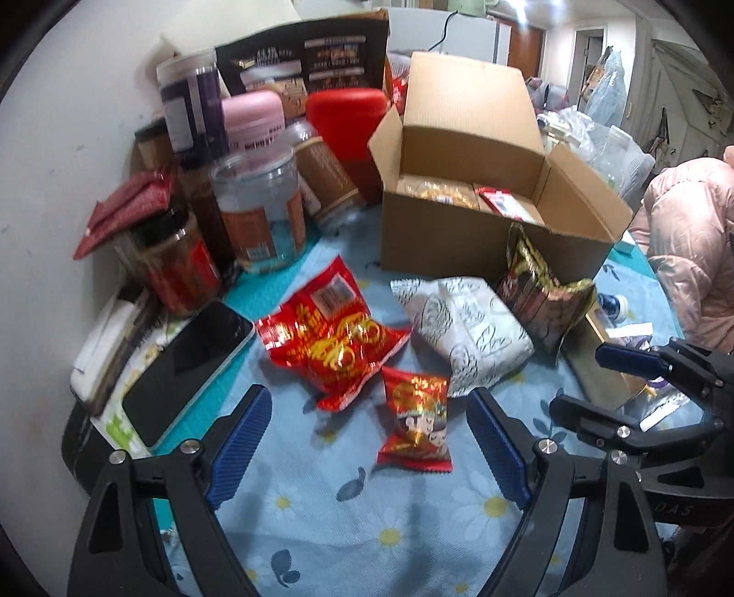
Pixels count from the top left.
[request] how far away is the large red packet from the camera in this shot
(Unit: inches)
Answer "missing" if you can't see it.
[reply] 7.8 in.
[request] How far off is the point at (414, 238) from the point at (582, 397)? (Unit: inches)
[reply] 8.1 in.
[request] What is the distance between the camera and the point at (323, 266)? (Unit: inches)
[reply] 10.7 in.
